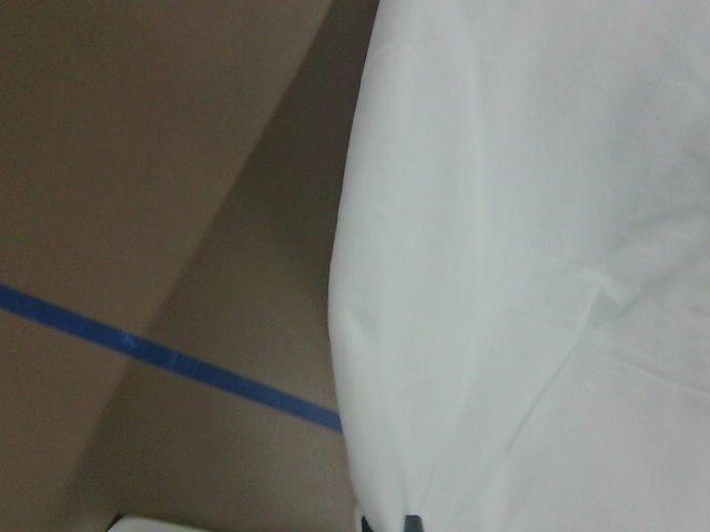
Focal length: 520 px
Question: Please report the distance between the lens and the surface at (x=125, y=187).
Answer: 20.7 cm

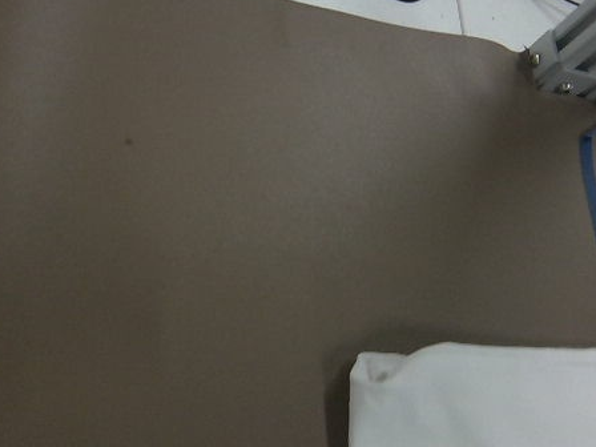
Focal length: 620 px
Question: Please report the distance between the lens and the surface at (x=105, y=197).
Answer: 27.6 cm

